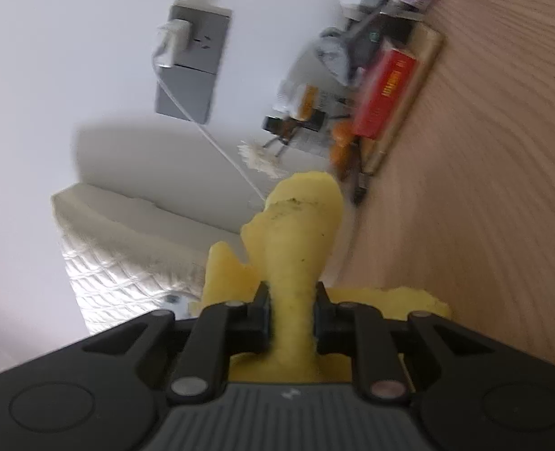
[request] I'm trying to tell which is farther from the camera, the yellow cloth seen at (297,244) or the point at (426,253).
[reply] the point at (426,253)
